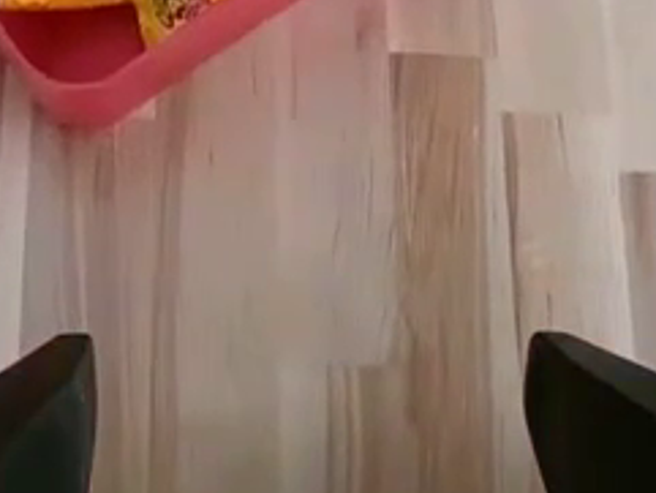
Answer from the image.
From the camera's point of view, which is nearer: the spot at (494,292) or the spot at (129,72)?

Going with the spot at (129,72).

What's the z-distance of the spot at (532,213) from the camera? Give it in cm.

Maybe 34.1 centimeters.

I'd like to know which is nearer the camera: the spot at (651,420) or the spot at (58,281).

The closer one is the spot at (651,420).

